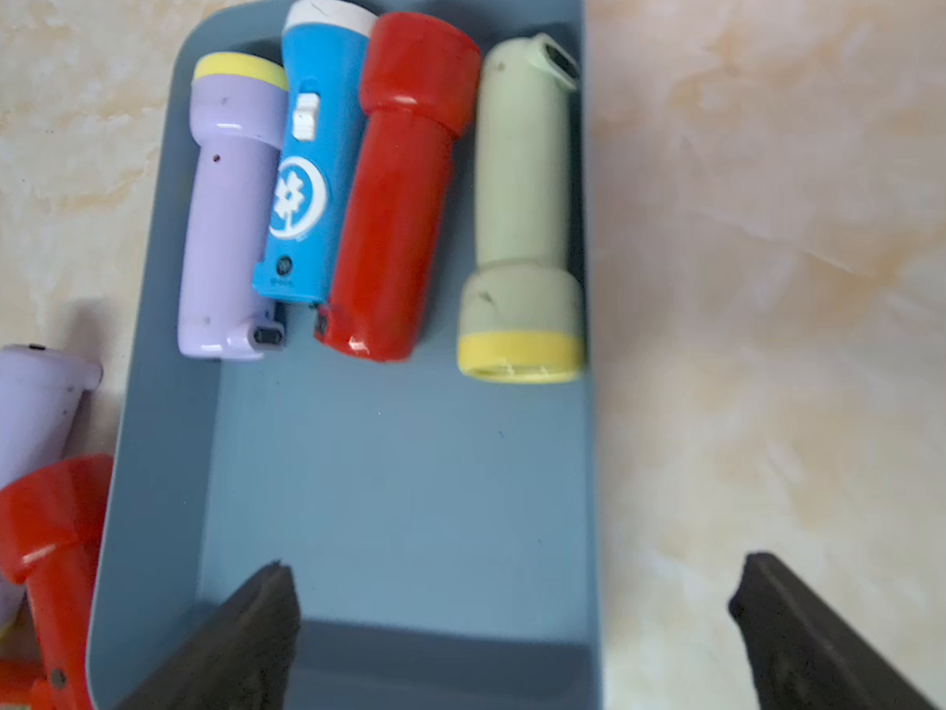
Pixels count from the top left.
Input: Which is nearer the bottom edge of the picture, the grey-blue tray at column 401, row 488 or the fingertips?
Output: the fingertips
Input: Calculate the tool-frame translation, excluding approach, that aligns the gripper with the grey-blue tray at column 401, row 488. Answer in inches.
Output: left by 2.0 in; down by 2.9 in
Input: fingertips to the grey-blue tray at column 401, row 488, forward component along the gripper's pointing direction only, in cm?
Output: approximately 9.7 cm
